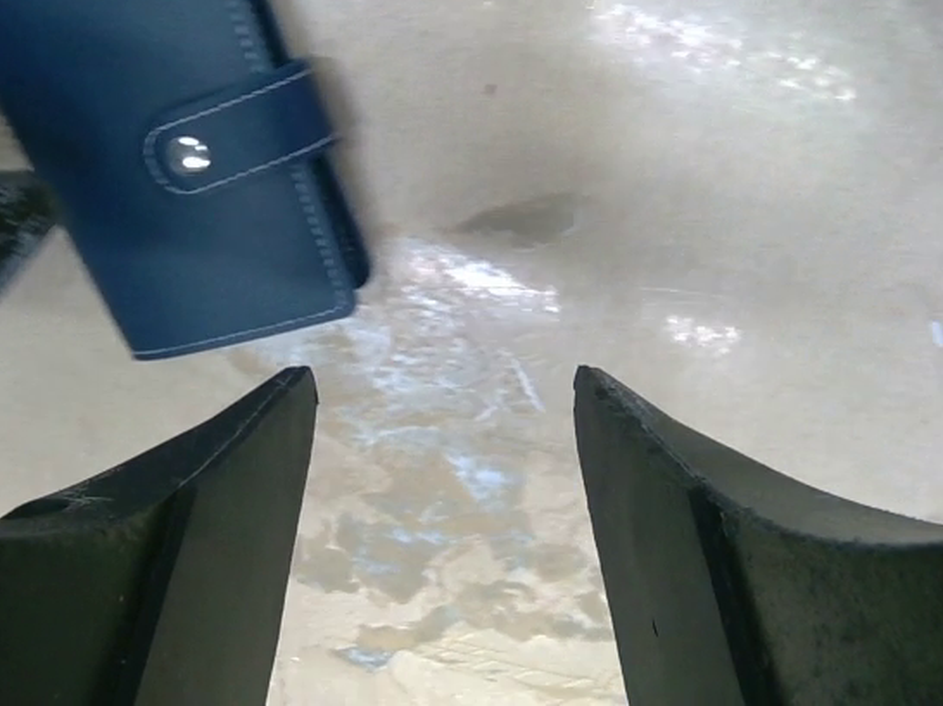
approach-axis distance from the jaw tips to the card holder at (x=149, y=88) (millimeters): 58
the card holder side-to-side offset from the jaws (millimeters): left by 69
